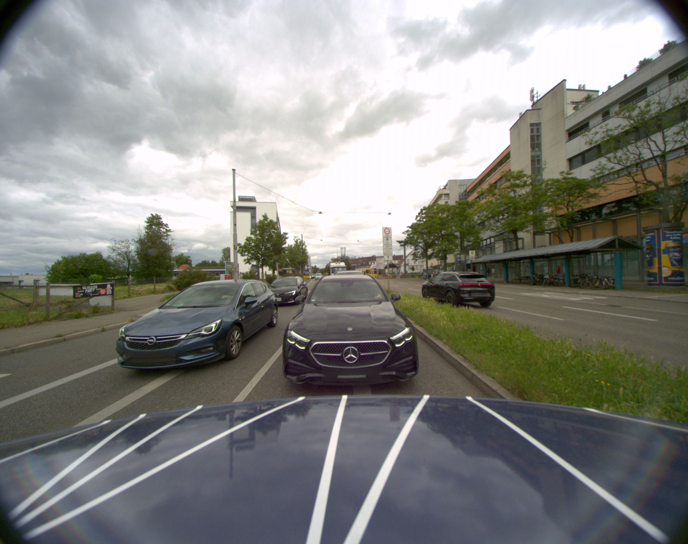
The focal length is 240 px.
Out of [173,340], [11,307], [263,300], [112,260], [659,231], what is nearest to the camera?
[173,340]

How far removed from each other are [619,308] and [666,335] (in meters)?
6.71

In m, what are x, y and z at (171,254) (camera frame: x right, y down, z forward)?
(-35.55, -4.10, 49.39)

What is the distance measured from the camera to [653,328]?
722 centimetres

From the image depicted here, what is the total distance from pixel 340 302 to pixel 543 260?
102 ft

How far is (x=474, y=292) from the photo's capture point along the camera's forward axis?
29.7 feet

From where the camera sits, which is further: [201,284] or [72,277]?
[72,277]

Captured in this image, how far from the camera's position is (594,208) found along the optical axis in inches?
1050

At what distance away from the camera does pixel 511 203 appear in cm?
2678

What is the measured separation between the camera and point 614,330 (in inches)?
275

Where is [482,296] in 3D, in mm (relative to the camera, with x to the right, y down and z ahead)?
(5057, 786, 8890)

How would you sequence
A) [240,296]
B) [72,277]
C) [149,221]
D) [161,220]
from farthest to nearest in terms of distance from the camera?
[161,220]
[149,221]
[72,277]
[240,296]

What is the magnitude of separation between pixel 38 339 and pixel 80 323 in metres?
2.42

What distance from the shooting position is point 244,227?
73902mm

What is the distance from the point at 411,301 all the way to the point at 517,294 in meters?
12.6

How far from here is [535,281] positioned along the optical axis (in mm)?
22940

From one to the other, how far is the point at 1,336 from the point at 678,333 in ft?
61.9

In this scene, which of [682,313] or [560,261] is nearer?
[682,313]

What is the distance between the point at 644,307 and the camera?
36.8ft

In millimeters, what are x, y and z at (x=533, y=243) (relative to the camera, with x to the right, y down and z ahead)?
(26936, -4426, 34578)

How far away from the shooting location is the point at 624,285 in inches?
774

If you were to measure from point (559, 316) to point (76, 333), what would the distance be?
16185mm
